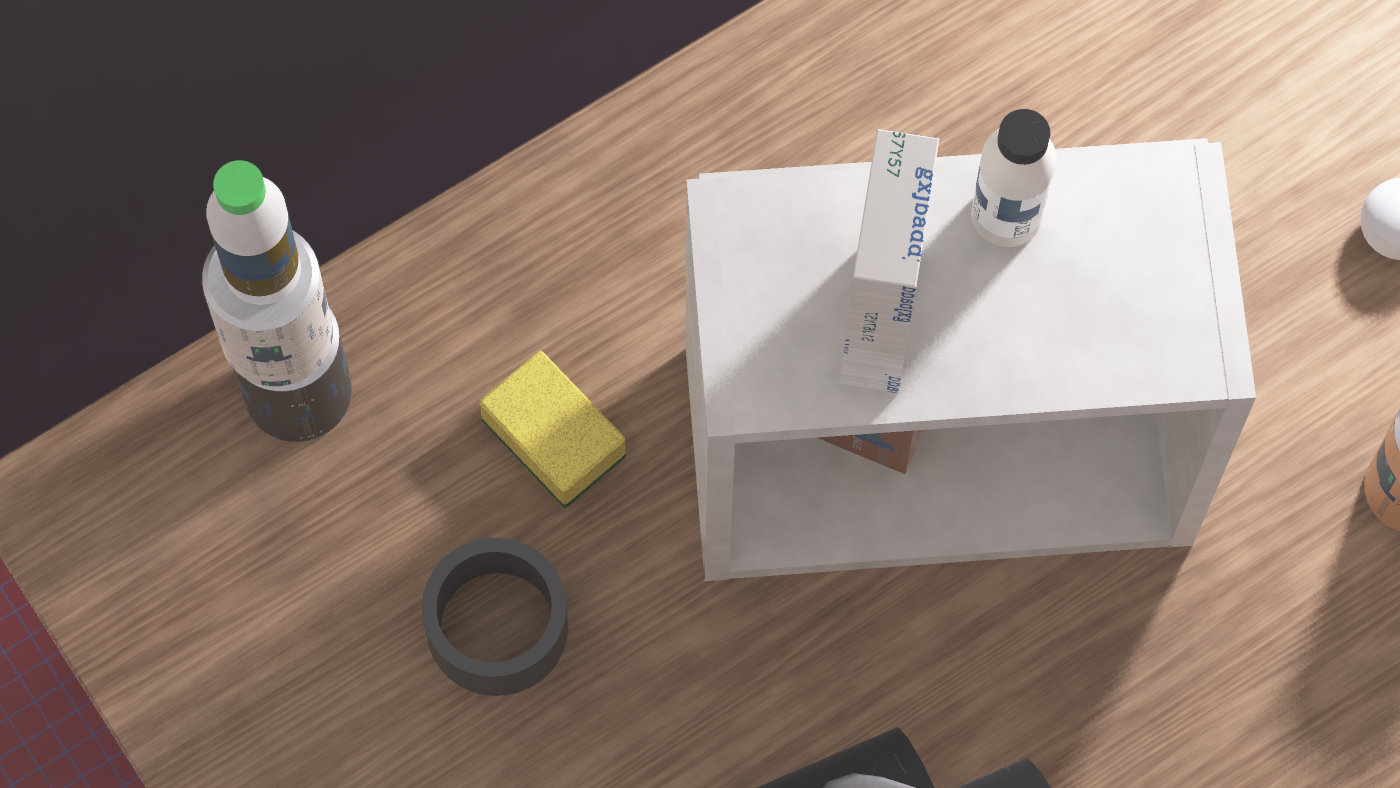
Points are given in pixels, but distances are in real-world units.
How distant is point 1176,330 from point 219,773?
2.310 feet

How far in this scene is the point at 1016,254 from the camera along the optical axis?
2.28 metres

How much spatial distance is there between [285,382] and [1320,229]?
2.406 ft

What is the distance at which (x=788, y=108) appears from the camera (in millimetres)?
2637

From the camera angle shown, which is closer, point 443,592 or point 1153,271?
point 1153,271

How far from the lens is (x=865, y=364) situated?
2.21 m

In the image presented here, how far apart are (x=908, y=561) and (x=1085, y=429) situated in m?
0.15

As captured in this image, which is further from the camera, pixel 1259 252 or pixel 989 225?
pixel 1259 252

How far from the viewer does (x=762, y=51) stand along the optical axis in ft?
8.70

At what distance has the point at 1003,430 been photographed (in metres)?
2.54

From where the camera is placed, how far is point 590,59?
11.063 ft

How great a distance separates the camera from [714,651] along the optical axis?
2501 mm

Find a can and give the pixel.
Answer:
(274,328)

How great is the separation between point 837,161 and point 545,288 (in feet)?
0.74

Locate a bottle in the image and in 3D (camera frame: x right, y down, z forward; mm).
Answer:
(1014, 179), at (185, -126, 2196)

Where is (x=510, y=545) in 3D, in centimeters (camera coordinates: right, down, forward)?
(-12.6, 10.1, 247.5)

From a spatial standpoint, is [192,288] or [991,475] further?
[192,288]

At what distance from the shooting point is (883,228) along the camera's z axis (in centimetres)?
209.8

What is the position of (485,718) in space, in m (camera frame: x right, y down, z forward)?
(-0.143, 0.216, 2.484)
